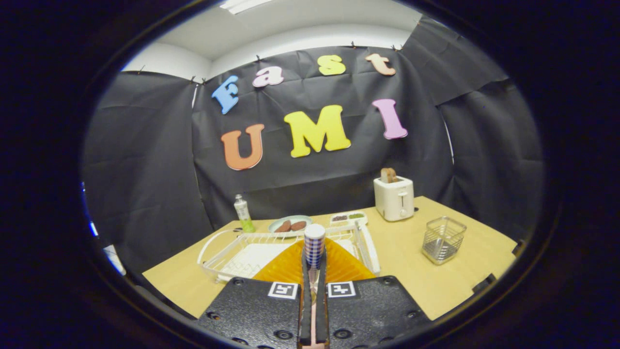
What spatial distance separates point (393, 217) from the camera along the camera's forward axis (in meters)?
0.532

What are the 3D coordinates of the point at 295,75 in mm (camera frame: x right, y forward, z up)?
(-127, 829, 794)

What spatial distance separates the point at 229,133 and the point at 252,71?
59.0cm

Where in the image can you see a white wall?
[310,41]

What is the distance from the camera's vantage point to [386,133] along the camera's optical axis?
0.828 meters

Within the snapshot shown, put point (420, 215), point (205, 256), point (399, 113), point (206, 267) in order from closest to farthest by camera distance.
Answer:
point (206, 267) → point (205, 256) → point (420, 215) → point (399, 113)

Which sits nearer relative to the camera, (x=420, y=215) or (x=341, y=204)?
(x=420, y=215)

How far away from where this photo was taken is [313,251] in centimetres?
9.4

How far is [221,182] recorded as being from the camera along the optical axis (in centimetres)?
90.0

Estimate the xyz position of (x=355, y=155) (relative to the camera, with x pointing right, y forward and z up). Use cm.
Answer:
(23.1, 85.8, 14.6)

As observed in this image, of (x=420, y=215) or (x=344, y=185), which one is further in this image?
(x=344, y=185)

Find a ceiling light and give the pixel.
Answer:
(242, 5)

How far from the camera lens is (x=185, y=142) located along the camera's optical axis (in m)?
0.783

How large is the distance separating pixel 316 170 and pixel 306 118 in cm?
35.9

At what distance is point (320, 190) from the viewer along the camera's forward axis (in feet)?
2.906

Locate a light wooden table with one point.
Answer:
[411,271]

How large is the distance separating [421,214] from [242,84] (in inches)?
55.30

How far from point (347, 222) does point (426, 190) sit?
0.635 metres

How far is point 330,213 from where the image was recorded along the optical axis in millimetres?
887

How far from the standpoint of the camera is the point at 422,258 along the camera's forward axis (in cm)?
26.0
